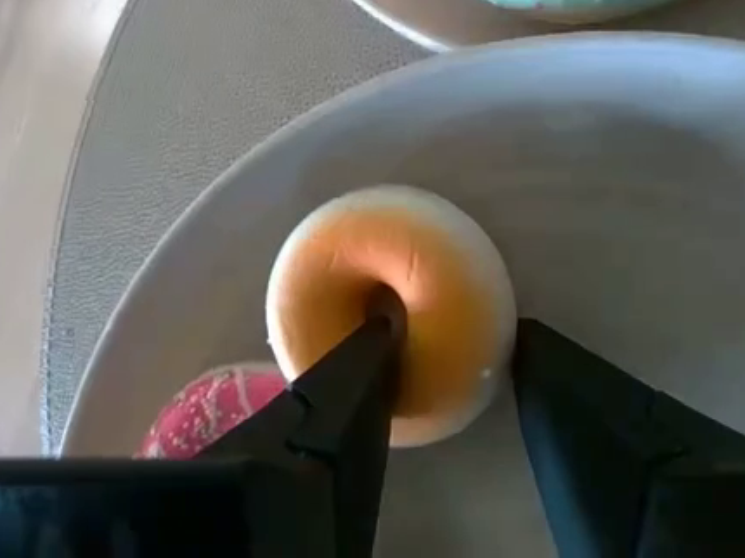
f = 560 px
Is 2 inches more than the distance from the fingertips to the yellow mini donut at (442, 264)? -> Yes
